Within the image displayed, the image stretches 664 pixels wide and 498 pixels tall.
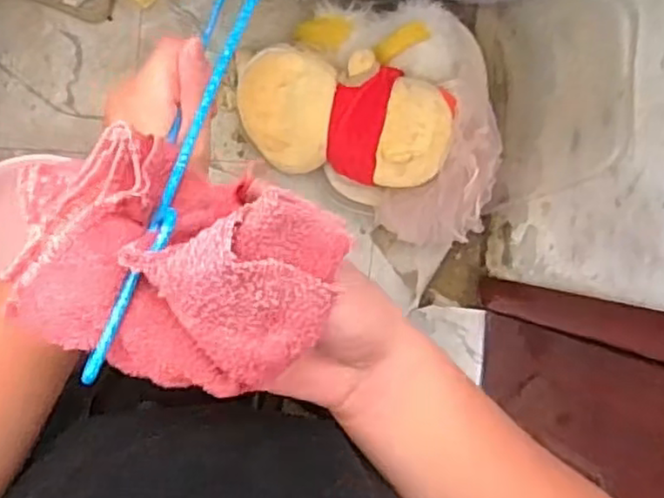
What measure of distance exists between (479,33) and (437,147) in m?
0.328

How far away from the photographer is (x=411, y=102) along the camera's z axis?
122.6 centimetres

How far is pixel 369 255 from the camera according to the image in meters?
1.501

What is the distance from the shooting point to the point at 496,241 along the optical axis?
150.4 cm

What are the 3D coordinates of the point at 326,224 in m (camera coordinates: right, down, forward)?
(-0.002, -0.009, 0.246)

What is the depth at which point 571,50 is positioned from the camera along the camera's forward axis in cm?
119.4

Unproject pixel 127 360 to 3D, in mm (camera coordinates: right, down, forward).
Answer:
(-79, 43, 253)

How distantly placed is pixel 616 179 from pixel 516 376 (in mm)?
573

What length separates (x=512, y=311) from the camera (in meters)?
1.519

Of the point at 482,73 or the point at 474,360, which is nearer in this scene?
the point at 482,73

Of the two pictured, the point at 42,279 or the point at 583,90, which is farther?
the point at 583,90

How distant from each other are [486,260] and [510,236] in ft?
0.345

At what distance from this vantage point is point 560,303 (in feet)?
4.659

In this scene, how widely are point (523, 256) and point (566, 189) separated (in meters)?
0.199

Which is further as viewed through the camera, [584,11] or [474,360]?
[474,360]

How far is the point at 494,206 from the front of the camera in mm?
1447

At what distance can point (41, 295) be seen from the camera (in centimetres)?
24.0

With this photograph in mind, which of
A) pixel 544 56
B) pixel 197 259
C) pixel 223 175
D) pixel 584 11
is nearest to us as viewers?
pixel 197 259

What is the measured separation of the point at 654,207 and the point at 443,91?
0.410 meters

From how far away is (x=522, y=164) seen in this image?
1369 mm

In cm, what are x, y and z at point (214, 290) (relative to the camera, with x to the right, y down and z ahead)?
(-4.0, 1.4, 22.4)

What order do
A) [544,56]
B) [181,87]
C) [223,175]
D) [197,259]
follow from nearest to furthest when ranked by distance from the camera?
[197,259], [181,87], [544,56], [223,175]

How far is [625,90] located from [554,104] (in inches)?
7.02
